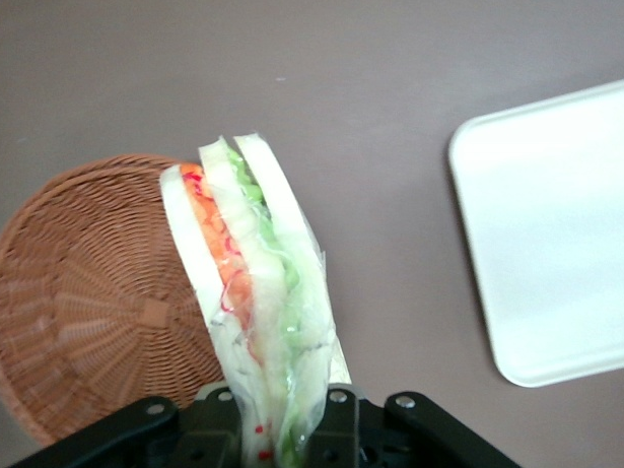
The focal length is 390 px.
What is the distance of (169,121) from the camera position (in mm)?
386

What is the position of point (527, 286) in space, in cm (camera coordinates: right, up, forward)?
(20.9, -5.1, 37.8)

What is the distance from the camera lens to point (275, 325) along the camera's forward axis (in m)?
0.124

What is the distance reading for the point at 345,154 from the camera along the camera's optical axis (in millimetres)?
383

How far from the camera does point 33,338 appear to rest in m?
0.374

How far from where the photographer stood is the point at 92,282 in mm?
381

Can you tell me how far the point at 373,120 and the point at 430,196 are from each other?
0.092 metres

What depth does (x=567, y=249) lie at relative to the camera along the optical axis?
37.6 cm

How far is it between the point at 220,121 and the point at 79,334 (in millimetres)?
251

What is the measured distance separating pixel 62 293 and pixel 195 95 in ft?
0.766

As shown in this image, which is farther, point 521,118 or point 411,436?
point 521,118

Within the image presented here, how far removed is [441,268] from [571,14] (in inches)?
10.53

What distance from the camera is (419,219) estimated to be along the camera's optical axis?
15.09 inches

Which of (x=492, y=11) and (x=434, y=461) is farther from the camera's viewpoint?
(x=492, y=11)

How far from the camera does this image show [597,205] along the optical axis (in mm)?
374

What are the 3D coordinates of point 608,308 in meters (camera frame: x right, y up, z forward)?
(0.289, -0.072, 0.379)

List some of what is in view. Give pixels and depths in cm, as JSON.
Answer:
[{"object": "sandwich", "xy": [253, 294], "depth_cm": 13.0}, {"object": "basket", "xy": [88, 306], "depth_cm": 38.2}]

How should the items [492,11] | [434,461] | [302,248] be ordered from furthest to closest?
[492,11] → [302,248] → [434,461]
